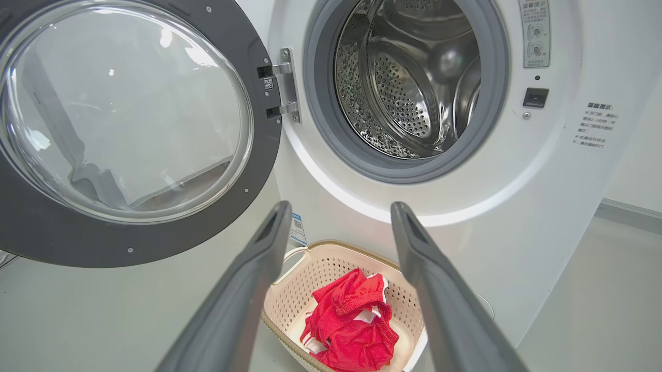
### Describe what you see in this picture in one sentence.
My two gripper fingers point toward a white front-loading washing machine with its round door open, and a cream basket holding red and white fabric sits on the floor in front of it.

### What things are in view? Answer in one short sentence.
I can see a washing machine with an open door, a laundry basket, red and white fabric, and my gripper fingers.

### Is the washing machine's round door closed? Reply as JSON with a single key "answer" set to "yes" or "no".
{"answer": "no"}

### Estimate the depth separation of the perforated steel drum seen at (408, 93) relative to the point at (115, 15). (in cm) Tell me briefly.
43.9 cm more distance.

